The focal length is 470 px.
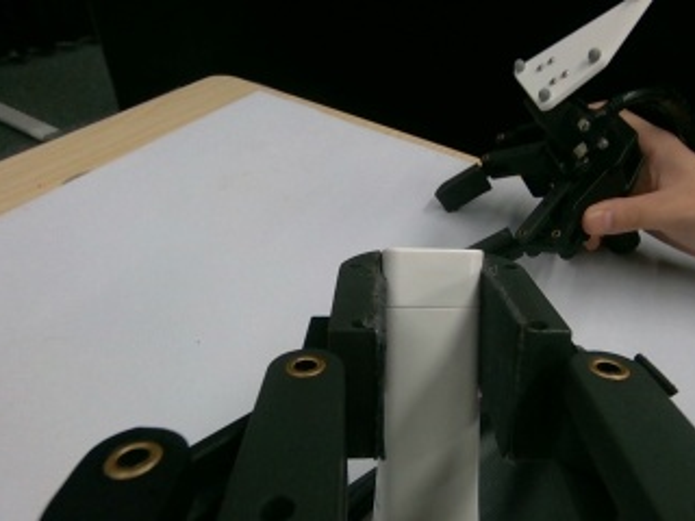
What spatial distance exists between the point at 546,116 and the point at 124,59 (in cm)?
135.4

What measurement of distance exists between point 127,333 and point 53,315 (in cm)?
4.3

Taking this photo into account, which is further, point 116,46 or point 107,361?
point 116,46

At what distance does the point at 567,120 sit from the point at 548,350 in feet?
0.786

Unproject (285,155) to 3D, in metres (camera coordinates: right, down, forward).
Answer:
(-0.053, -0.092, 0.416)

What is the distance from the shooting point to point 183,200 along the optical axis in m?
0.355

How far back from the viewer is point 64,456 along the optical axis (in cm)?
21.2

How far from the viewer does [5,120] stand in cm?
166.4

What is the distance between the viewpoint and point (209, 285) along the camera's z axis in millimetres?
294

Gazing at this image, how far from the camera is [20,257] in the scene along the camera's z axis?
30.0cm

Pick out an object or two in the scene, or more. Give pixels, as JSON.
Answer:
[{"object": "block", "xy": [426, 359]}]

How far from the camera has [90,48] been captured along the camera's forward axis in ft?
7.347

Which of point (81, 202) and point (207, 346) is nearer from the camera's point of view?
point (207, 346)

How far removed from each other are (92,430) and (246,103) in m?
0.356

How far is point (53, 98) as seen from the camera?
1.844 metres

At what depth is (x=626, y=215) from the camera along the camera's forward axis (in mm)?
266

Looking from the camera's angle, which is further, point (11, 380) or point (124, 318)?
point (124, 318)

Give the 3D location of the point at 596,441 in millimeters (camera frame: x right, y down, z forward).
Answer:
(32, 23, 58)
